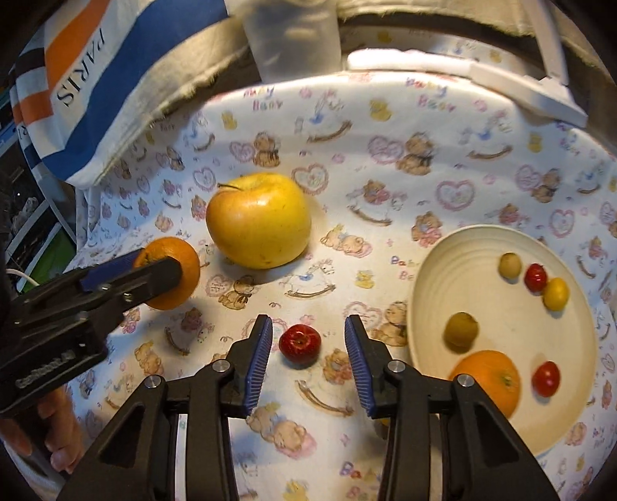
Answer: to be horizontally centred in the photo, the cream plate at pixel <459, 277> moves left.
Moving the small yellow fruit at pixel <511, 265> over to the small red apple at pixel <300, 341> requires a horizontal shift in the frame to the left.
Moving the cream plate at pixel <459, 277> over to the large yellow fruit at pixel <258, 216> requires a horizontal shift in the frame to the left.
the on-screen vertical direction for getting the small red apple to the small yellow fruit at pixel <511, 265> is up
